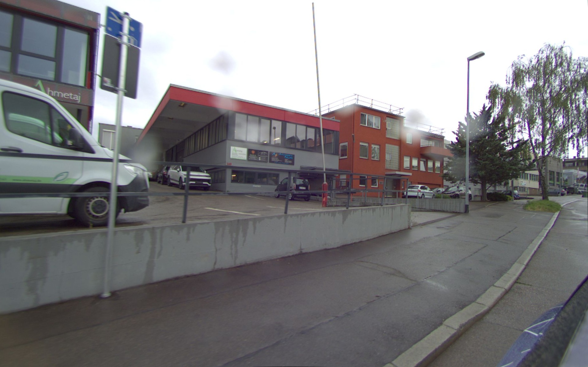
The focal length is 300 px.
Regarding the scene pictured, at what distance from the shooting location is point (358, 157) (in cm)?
3167

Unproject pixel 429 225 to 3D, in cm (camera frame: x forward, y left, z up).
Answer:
(1057, -485, -152)

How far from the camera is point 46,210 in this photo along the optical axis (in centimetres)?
480

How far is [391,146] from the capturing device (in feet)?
114

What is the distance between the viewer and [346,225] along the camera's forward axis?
682 centimetres

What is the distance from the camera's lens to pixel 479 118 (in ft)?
89.8

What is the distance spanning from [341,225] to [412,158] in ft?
124

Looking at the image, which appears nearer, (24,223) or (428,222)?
(24,223)

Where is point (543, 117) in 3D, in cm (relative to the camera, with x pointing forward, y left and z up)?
(2446, -2041, 482)

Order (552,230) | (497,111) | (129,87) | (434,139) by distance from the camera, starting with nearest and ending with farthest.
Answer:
(129,87) → (552,230) → (497,111) → (434,139)

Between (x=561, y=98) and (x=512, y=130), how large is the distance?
4725 millimetres

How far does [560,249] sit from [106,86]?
1005cm

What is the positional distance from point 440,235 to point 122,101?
8275 mm

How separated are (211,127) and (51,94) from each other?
65.0 ft

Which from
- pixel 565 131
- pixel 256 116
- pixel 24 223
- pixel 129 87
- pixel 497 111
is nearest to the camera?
pixel 129 87

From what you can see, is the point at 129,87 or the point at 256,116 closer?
the point at 129,87

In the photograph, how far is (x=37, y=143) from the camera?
473cm

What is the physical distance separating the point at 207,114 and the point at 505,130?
2665cm

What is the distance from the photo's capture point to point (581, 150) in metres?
25.3

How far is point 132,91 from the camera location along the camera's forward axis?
3.70 m

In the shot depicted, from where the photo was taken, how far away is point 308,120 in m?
24.3

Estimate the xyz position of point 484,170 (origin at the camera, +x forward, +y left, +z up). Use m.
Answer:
(25.91, -16.56, 0.80)

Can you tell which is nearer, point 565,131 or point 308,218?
point 308,218
